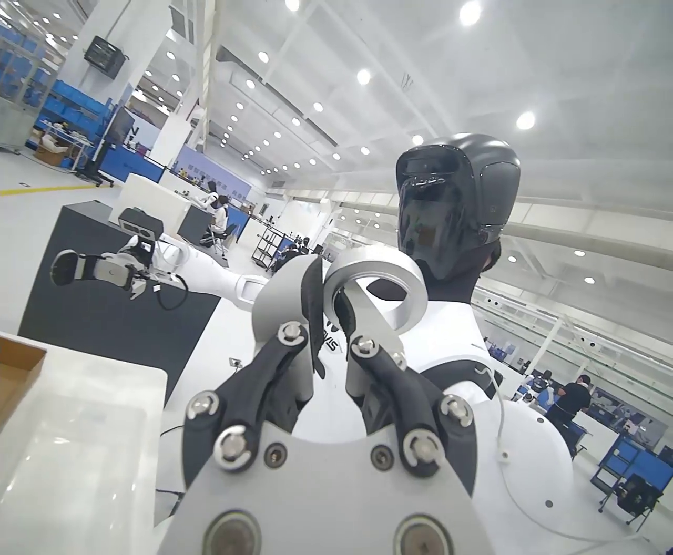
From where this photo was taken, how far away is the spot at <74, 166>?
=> 463 cm
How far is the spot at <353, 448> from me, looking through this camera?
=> 6 cm
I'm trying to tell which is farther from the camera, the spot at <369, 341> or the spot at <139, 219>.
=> the spot at <139, 219>
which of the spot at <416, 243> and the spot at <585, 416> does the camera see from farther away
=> the spot at <585, 416>
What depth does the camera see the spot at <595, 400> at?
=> 494 cm
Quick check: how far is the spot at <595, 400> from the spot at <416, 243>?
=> 770 cm
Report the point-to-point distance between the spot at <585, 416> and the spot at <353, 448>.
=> 705 cm
